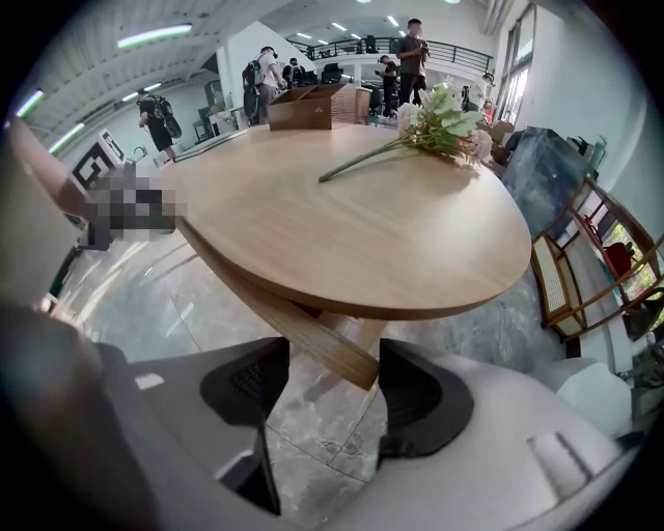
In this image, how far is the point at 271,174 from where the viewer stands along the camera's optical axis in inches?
4.90

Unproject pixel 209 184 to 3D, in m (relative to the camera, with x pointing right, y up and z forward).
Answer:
(-0.132, 0.083, 0.128)

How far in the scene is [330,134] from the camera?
24.7 cm

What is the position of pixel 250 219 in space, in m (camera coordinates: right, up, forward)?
(-0.050, 0.026, 0.084)

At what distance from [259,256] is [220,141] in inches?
19.68

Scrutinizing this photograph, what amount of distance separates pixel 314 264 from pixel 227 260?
0.04 meters

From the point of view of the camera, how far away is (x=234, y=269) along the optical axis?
68 mm

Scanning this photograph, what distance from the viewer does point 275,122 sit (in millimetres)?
315

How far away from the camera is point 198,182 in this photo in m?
0.14

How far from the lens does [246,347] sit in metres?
0.06

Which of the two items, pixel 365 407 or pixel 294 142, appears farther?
pixel 365 407

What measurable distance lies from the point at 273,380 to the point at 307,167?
16.4cm

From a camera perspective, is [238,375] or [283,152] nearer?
[238,375]

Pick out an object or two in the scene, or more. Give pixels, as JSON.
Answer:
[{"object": "flower sprig", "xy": [436, 124]}, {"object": "brown box", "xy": [310, 108]}]

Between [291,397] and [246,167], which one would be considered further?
[291,397]

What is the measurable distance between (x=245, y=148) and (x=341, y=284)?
1.000 ft

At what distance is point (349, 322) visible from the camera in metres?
0.48

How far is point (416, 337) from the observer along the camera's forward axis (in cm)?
43.6
